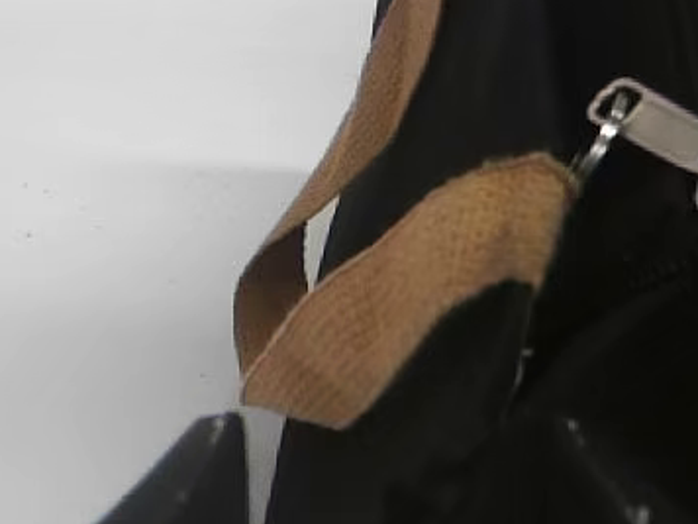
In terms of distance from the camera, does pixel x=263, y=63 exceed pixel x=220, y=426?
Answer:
yes
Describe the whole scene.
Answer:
A black fabric item, possibly a bag, lies against a plain white surface. A folded brown woven strap runs across it, and a zipper pull hangs from a metal link at the upper right. Dark, blurry shapes, likely parts of the gripper, show at the bottom edge.
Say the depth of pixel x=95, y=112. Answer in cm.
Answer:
44.5
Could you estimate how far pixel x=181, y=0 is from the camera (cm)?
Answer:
49.6
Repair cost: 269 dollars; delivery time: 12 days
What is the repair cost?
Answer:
269 dollars
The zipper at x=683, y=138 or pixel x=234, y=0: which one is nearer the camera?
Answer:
zipper at x=683, y=138
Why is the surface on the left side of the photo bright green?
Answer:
The surface on the left is white or pale grey, not bright green.
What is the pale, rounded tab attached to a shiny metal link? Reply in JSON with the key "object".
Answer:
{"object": "zipper pull"}
